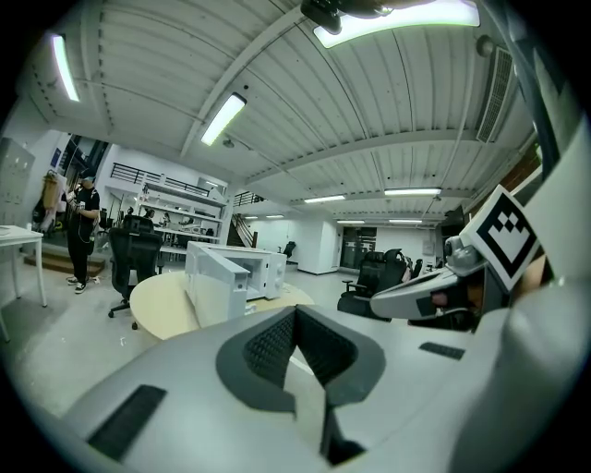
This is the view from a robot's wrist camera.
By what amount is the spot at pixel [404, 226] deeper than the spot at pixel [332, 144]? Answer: Looks like 2.59 m.
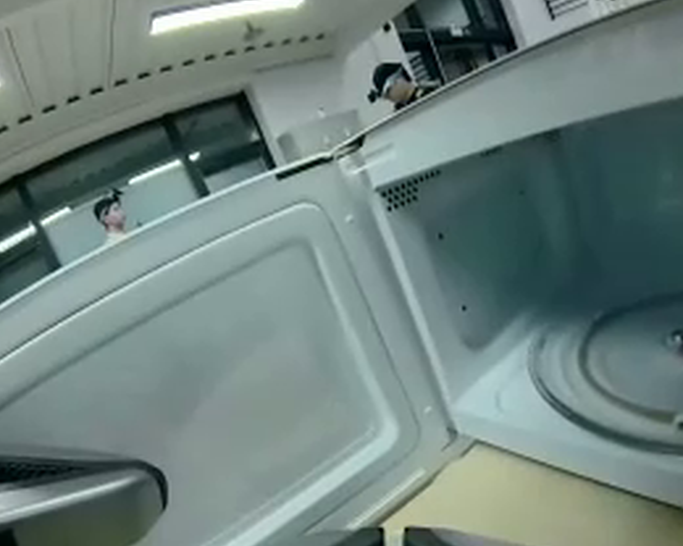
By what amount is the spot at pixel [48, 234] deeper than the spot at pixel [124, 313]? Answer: Looks like 3.48 m.
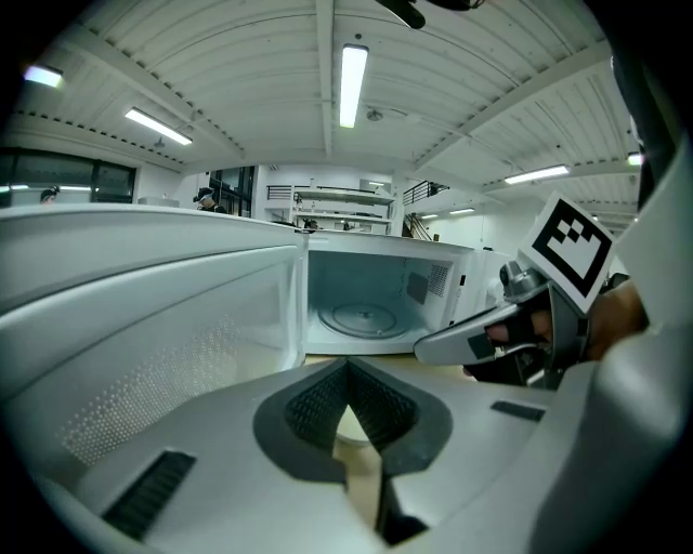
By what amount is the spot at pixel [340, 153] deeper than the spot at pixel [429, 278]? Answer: Looks like 2.58 m.
